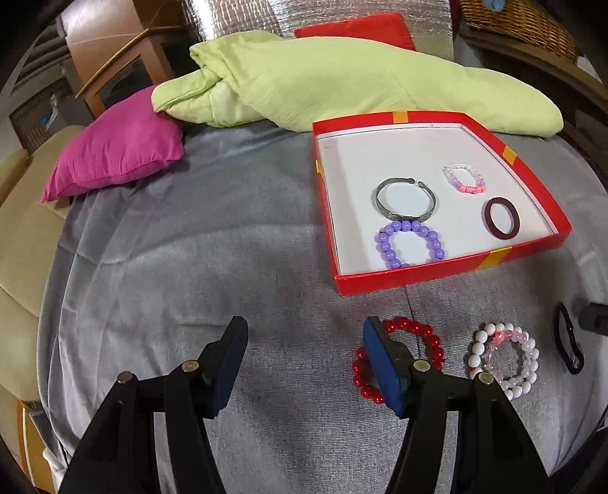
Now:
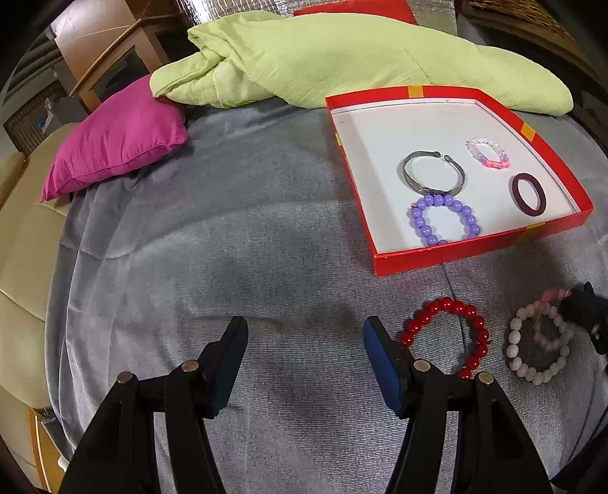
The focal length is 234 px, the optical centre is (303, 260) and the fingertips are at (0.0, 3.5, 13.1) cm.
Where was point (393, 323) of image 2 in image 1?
[352, 338]
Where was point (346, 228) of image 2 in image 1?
[318, 251]
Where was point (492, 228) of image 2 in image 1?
[457, 252]
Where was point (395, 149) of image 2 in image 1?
[372, 175]
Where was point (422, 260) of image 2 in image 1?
[384, 282]
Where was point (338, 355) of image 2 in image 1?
[300, 364]
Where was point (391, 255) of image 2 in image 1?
[351, 277]
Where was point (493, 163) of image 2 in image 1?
[468, 189]
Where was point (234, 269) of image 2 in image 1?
[216, 283]
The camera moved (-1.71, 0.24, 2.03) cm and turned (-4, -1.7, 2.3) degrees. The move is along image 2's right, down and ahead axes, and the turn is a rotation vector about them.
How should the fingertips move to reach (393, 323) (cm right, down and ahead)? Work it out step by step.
In image 1: (352, 338)
Lens distortion: too large to triangulate
Estimated depth ≈ 14.1 cm
Right of the camera ≈ 5.9 cm
Down from the camera ≈ 4.1 cm
Offset = (right, down, depth) - fingertips = (5.9, 4.1, 14.1) - (0.0, 3.5, 13.1) = (5.9, 0.6, 1.0) cm
Between the fingers? no
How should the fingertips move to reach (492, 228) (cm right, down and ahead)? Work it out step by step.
In image 1: (457, 252)
Lens distortion: too large to triangulate
Estimated depth ≈ 14.4 cm
Right of the camera ≈ 15.5 cm
Down from the camera ≈ -2.7 cm
Offset = (right, down, depth) - fingertips = (15.5, -2.7, 14.4) - (0.0, 3.5, 13.1) = (15.5, -6.2, 1.3) cm
Between the fingers? no
